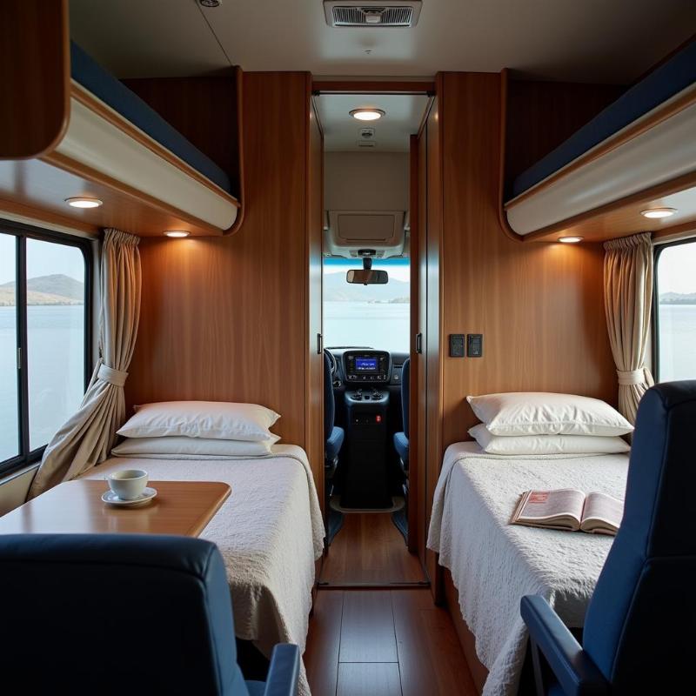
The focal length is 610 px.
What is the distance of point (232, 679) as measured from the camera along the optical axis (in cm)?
87

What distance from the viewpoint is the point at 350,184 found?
14.4 feet

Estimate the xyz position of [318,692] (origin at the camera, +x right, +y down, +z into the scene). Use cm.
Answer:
(-12, 136, 242)

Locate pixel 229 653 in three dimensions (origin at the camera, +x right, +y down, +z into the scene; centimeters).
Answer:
(-16, 42, 85)

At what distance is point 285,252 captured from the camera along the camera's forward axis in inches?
123

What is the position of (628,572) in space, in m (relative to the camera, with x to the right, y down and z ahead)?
(0.53, 0.42, 1.15)

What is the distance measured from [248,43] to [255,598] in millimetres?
2290

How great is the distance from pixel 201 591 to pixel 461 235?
2582 mm

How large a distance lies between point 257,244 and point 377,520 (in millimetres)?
2321

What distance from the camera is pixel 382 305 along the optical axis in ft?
18.4

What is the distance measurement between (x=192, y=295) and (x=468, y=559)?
184 cm

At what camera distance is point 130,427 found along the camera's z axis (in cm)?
287

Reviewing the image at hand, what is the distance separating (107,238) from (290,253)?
877 mm

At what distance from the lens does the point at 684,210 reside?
2.35m

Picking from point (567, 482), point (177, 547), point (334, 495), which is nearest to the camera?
point (177, 547)

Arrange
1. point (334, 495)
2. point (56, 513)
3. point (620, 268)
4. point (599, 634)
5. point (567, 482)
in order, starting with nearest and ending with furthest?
point (599, 634)
point (56, 513)
point (567, 482)
point (620, 268)
point (334, 495)

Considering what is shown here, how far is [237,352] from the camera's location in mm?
3145

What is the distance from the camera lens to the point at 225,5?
93.0 inches

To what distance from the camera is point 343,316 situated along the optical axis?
18.4 feet

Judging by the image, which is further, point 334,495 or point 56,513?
point 334,495

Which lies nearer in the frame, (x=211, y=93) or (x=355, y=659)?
(x=355, y=659)

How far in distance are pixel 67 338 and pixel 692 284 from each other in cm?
301

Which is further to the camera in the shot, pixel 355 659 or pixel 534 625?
pixel 355 659
